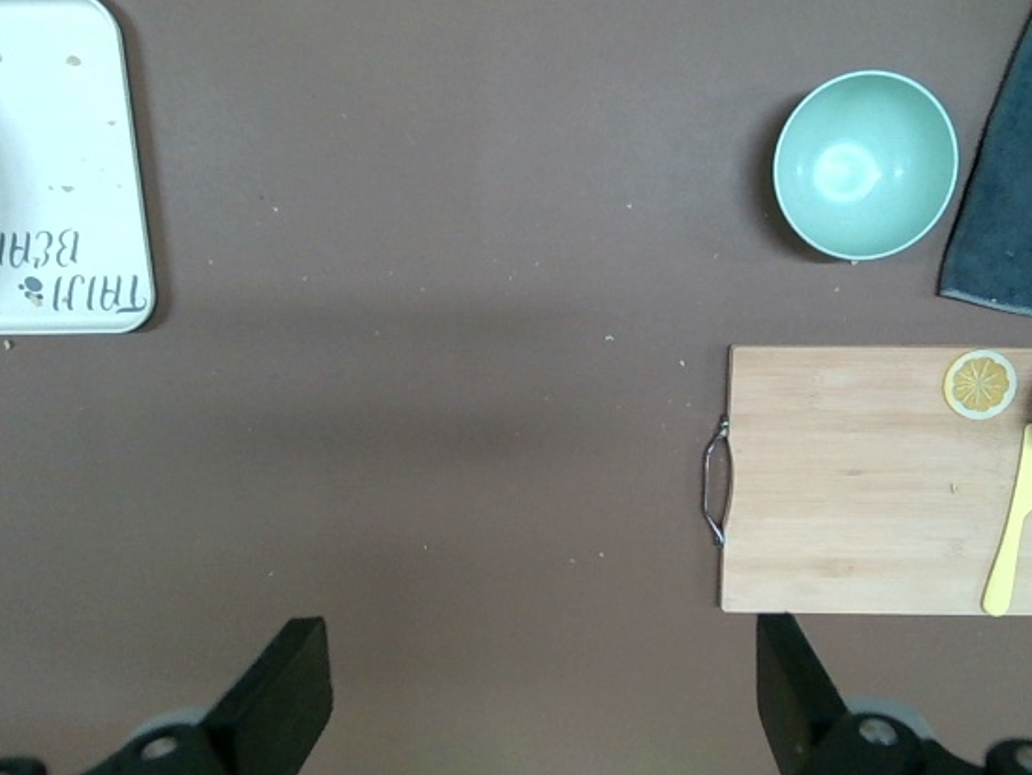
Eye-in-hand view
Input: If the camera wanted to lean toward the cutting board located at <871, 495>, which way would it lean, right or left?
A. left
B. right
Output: B
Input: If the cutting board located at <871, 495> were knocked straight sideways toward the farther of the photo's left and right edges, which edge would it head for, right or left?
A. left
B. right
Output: A
